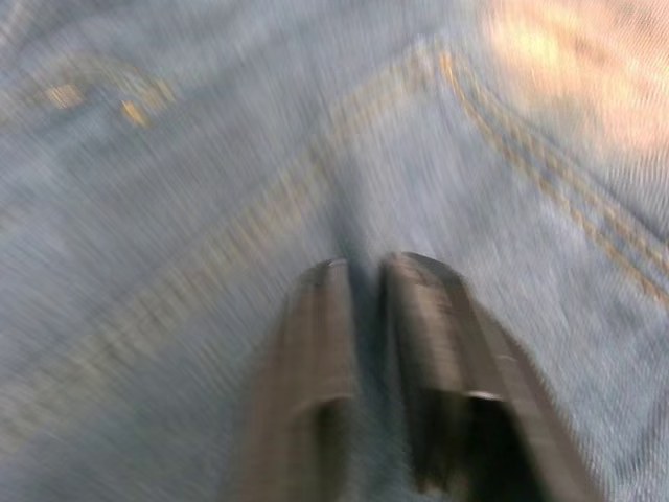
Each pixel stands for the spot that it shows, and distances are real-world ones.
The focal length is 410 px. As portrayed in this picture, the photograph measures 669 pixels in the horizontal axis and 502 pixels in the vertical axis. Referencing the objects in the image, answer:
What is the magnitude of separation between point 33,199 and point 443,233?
108 mm

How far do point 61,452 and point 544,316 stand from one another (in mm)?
113

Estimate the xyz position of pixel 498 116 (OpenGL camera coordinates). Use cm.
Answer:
(4.7, 3.7, -11.6)

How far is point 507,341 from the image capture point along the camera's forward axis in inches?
2.55

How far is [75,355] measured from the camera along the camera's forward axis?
93mm

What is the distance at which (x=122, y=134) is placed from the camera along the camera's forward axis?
0.376 feet

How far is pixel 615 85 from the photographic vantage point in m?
0.119

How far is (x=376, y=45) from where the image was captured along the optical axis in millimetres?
124

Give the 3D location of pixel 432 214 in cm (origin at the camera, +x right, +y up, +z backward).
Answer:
(2.6, 0.9, -10.8)

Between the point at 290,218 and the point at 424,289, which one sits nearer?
the point at 424,289

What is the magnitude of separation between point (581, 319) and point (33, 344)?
128 mm

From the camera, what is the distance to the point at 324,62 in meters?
0.122

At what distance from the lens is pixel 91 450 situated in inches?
3.38

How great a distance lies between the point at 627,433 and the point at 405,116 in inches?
3.69

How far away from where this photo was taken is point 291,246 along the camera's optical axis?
0.104 metres

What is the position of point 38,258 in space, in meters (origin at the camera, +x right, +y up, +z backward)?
(-0.074, -0.003, -0.101)

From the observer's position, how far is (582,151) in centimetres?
10.9

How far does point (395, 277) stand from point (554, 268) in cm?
4.4

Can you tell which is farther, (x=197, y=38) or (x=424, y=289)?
(x=197, y=38)

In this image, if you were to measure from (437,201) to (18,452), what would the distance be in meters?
0.113
